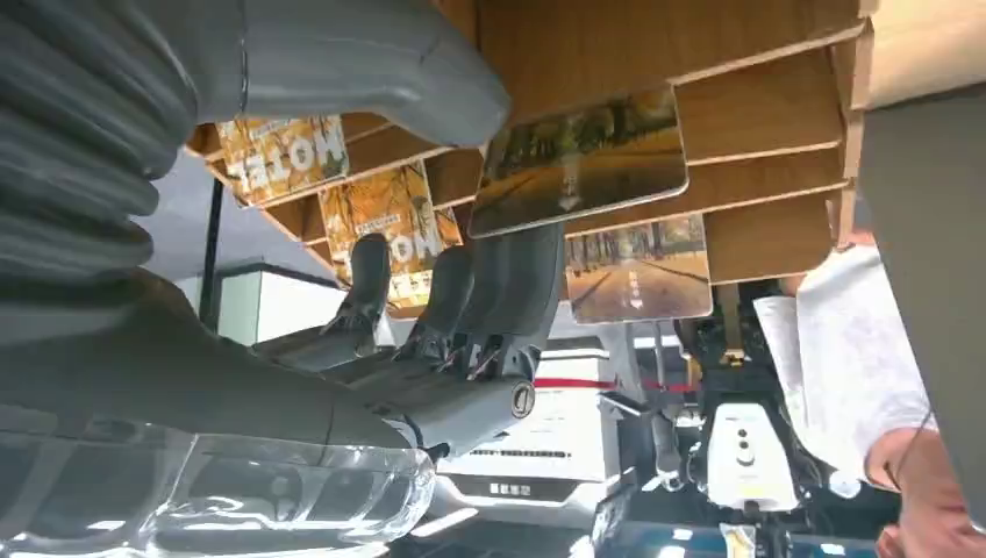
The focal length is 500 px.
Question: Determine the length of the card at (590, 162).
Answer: Probably 5.7 cm.

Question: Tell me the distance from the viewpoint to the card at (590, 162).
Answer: The camera is 13.6 cm from the card at (590, 162).

